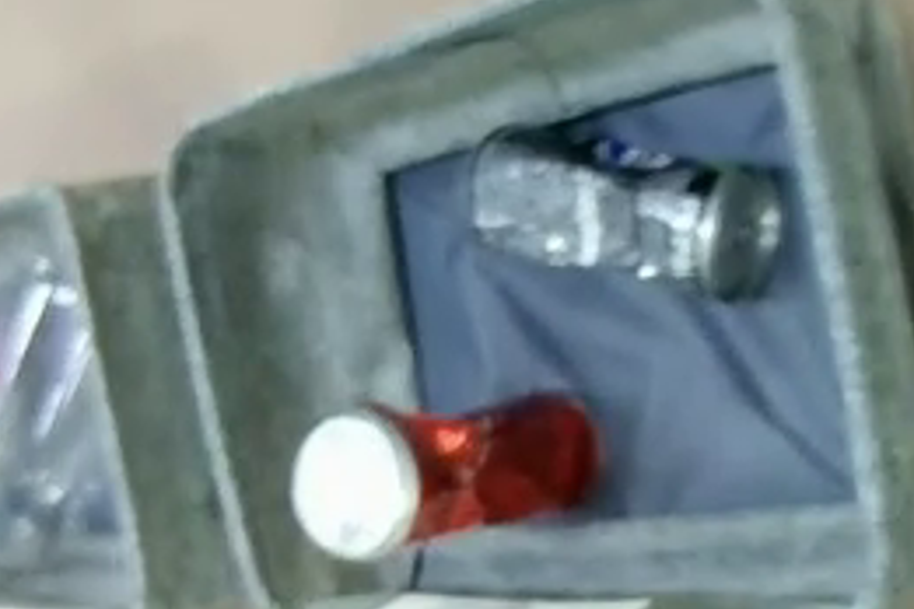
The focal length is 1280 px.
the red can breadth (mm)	42
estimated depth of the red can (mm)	417
